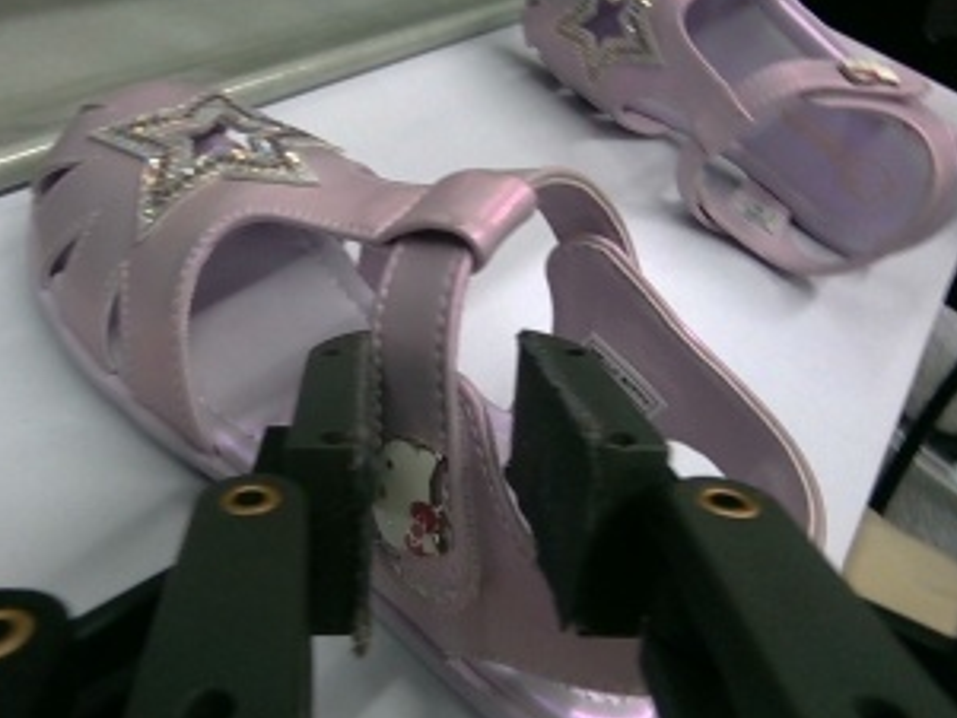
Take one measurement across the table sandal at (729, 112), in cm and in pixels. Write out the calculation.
Real size ≈ 7.5 cm
Opposite edges: (677, 185), (804, 9)
Size in pixels = √((804 - 677)² + (185 - 9)²) = 217 px
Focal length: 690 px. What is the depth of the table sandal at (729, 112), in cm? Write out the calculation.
Depth = focal length × real size / size in pixels = 690 × 7.5 / 217 = 23.8 cm
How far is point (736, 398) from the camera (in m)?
0.12
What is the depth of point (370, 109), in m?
0.25
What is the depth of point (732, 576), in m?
0.06
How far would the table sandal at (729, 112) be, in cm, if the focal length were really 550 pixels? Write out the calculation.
Depth = focal length × real size / size in pixels = 550 × 7.5 / 217 = 19.0 cm
